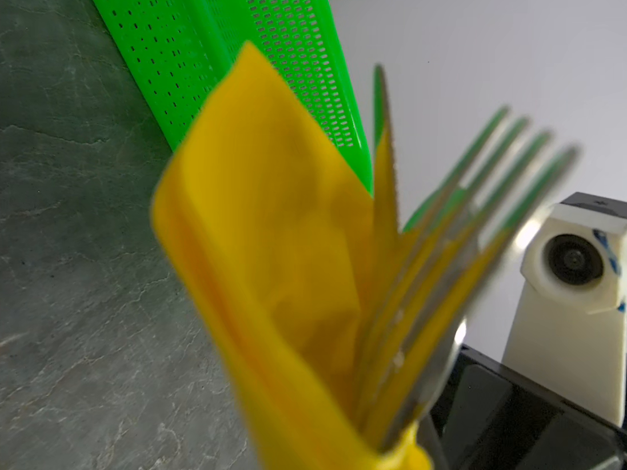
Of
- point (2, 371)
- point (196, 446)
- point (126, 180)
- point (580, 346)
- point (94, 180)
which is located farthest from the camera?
point (196, 446)

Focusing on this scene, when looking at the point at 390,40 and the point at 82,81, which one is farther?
the point at 390,40

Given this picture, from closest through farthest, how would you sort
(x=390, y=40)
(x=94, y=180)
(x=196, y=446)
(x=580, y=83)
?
1. (x=94, y=180)
2. (x=196, y=446)
3. (x=580, y=83)
4. (x=390, y=40)

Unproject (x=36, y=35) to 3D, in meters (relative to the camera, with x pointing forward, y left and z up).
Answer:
(0.246, 0.160, 0.111)

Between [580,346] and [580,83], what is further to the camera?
[580,83]

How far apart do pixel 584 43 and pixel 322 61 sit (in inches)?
18.25

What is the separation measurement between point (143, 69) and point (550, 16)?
0.64m

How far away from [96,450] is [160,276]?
0.337 feet

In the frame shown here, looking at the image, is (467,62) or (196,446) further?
(467,62)

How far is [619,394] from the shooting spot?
132 mm

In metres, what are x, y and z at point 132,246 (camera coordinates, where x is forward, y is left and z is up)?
(0.289, 0.120, -0.006)

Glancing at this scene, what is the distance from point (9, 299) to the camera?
222 mm

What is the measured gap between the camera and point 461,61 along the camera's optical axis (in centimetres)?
63.8

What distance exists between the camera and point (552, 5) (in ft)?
1.86

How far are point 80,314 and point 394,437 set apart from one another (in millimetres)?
231

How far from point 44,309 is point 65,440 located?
6.6cm

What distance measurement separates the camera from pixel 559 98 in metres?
0.59

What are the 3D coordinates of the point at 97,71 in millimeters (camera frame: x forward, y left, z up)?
(278, 143, 105)

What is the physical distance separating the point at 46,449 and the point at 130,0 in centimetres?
24.5

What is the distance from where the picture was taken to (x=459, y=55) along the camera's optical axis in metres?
0.64

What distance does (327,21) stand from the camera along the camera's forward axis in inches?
16.94

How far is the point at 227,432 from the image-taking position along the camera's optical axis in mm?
350

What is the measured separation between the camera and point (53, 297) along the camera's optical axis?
0.787ft
